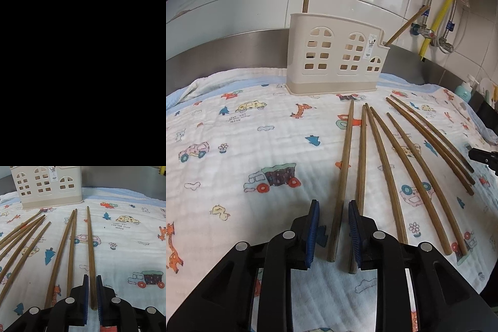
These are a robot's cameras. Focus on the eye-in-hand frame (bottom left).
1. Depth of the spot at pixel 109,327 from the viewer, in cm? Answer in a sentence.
Relative to the camera, the spot at pixel 109,327 sits at a depth of 10.8 cm.
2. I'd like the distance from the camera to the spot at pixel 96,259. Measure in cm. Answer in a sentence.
From where the picture was taken, the spot at pixel 96,259 is about 17.4 cm away.
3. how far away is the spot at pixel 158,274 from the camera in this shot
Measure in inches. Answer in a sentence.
The spot at pixel 158,274 has a depth from the camera of 5.7 in.
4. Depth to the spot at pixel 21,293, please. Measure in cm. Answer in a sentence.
From where the picture was taken, the spot at pixel 21,293 is about 14.3 cm away.
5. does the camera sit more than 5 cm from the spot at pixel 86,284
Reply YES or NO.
YES
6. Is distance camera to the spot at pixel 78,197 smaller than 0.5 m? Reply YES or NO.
YES
